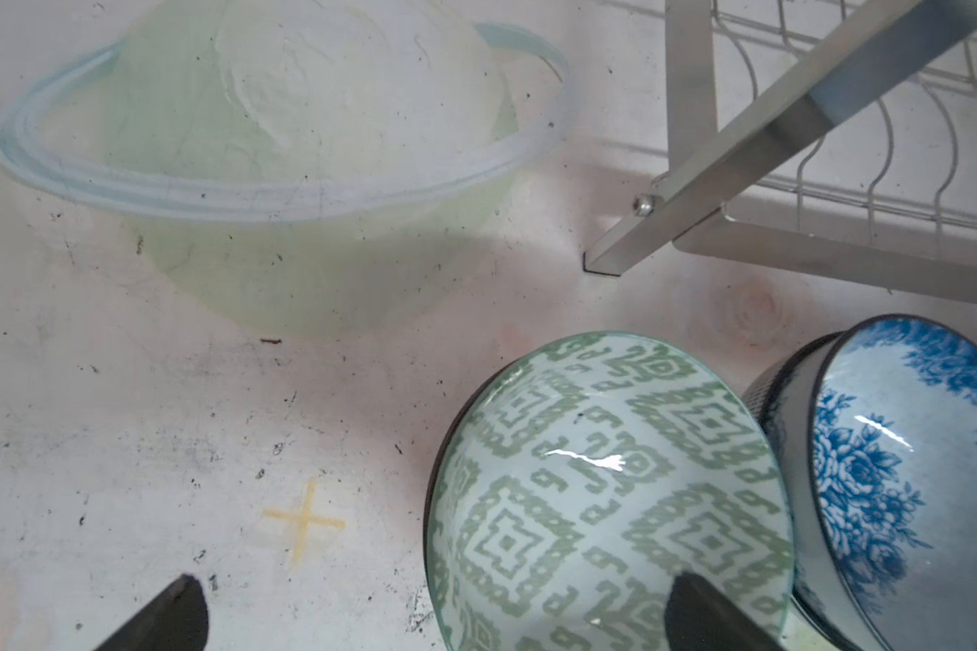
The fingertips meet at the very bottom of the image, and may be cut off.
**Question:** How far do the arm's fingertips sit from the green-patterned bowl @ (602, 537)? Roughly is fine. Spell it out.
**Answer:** twelve centimetres

